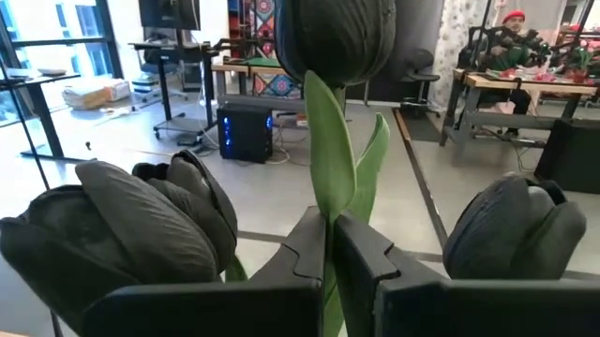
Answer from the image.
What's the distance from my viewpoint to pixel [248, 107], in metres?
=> About 2.804 metres from the camera.
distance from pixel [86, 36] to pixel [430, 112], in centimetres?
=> It comes to 523.0 centimetres.
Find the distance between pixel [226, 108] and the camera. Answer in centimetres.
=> The depth is 278.5 centimetres.
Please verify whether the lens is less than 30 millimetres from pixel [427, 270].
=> No.
